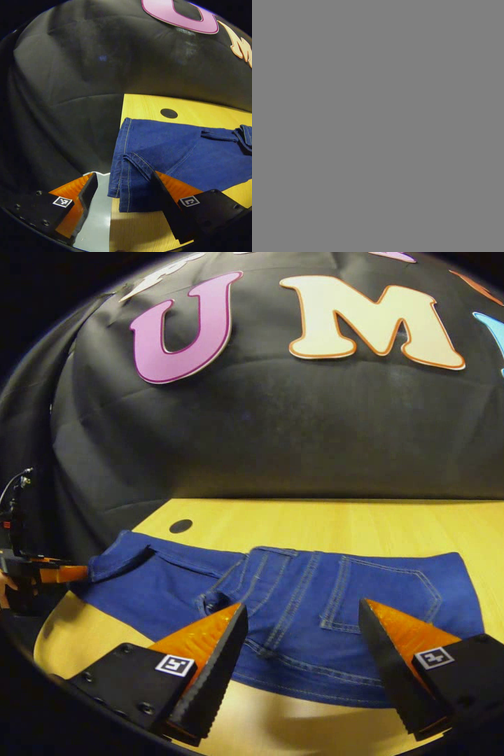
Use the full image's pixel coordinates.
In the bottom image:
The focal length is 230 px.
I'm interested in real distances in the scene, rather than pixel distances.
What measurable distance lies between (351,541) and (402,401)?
1.005 ft

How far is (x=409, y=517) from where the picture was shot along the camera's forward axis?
0.359 metres

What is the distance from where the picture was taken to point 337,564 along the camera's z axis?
0.245m

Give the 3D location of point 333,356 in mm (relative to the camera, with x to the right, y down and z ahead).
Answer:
(120, -293, 289)

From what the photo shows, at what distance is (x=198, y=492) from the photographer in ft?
1.882

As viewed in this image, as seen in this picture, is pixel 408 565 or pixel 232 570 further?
pixel 232 570

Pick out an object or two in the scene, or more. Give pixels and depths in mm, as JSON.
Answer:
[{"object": "jeans", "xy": [287, 601], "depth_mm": 210}]

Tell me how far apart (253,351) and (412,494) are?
0.474 m

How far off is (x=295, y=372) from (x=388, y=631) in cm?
42.1

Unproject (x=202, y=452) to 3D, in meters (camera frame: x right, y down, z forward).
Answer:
(-0.117, -0.131, 0.486)

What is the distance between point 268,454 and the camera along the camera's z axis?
17.67 inches

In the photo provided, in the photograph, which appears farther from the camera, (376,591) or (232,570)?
(232,570)

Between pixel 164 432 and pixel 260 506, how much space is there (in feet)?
0.994

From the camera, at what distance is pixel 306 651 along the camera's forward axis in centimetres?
15.1

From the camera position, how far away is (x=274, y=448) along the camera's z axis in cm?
43.5

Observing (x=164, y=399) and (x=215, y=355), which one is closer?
(x=215, y=355)

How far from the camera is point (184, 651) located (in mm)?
82

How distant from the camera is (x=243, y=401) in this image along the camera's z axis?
388mm
